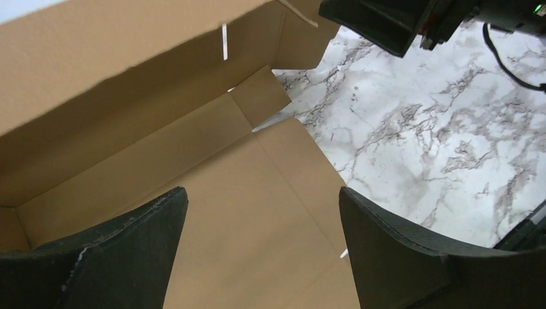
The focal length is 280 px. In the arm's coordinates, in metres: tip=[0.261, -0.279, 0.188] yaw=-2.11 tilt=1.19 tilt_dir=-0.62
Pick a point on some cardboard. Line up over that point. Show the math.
Cardboard: pixel (125, 123)
Where the gripper would land: (239, 221)
Error right in the image ≈ -0.114 m
Error up in the image ≈ 0.085 m
Image right, in the arm's axes = (cos(yaw), sin(yaw)) = (cos(-2.11), sin(-2.11)) = (-0.513, -0.858)
Image up, in the arm's axes = (-sin(yaw), cos(yaw)) = (0.858, -0.513)
Move = error right · image right + error up · image up = -0.114 · (-0.513, -0.858) + 0.085 · (0.858, -0.513) = (0.131, 0.054) m
Goal = tip + move = (0.261, -0.279) + (0.131, 0.054) = (0.392, -0.225) m
Distance to move = √(0.131² + 0.054²) = 0.142 m
Lined up before the move (within 0.02 m)? 0.142 ≥ 0.02, so no
